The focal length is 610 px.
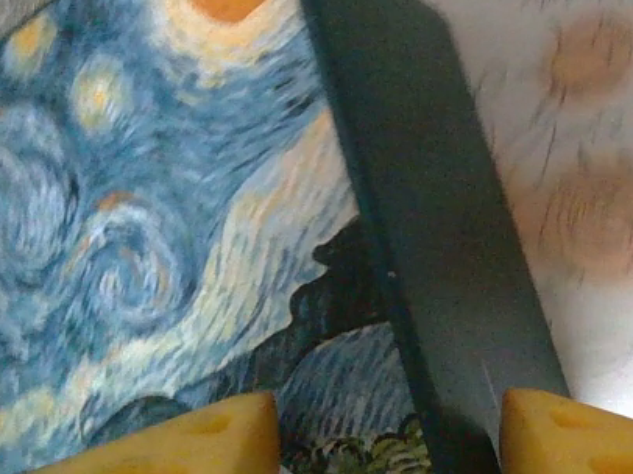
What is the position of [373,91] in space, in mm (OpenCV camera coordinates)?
(9, -24, 98)

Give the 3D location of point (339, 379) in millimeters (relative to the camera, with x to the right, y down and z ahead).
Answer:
(3, 21, 90)

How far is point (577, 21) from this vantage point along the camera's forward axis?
13.7 cm

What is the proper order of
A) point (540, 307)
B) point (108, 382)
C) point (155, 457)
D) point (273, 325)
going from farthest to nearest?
1. point (540, 307)
2. point (108, 382)
3. point (273, 325)
4. point (155, 457)

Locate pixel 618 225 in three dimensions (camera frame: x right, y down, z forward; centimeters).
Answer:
(7.0, -0.3, 13.5)

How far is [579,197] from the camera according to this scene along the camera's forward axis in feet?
0.458

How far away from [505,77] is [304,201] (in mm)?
82

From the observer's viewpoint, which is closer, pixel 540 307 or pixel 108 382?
pixel 108 382

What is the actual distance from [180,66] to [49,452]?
3.22 inches

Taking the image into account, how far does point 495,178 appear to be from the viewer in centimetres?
14.8

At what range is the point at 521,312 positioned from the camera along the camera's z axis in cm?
12.8

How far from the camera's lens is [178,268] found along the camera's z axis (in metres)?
0.107

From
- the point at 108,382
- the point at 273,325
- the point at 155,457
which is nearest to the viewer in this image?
the point at 155,457

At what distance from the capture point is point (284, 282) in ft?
0.312

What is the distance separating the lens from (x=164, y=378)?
11.1 centimetres

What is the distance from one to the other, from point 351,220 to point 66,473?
4.6 cm

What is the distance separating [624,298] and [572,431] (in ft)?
0.239

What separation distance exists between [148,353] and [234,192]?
34mm

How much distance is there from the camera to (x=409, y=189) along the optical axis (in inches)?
3.80

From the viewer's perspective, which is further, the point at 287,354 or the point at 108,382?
the point at 108,382

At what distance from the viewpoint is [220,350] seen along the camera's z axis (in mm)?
103

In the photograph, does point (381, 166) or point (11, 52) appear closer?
point (381, 166)

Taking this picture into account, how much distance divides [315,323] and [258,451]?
0.019 meters
